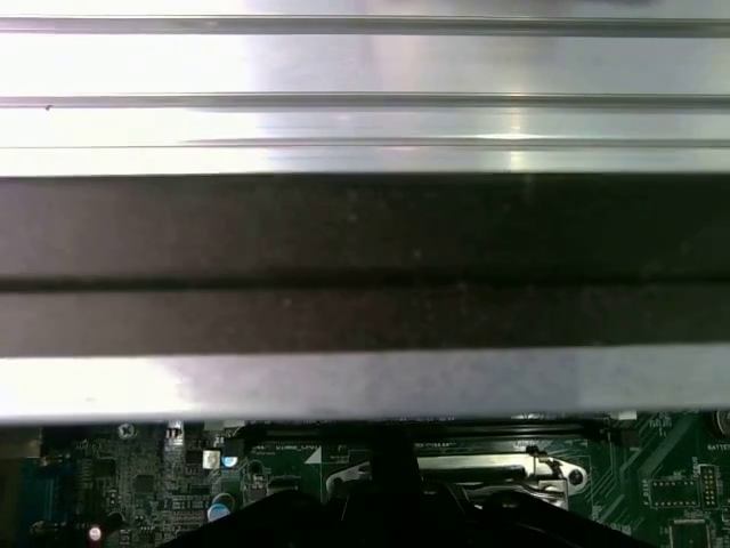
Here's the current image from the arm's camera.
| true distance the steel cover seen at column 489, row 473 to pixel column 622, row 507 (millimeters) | 56 |
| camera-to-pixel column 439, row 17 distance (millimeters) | 216 |
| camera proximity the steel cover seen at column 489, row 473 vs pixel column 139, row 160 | steel cover seen at column 489, row 473 |
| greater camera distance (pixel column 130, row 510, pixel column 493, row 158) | pixel column 493, row 158 |
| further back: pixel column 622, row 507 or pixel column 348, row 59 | pixel column 348, row 59 |
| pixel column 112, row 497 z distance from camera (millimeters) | 173 |
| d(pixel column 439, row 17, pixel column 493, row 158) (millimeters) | 73 |
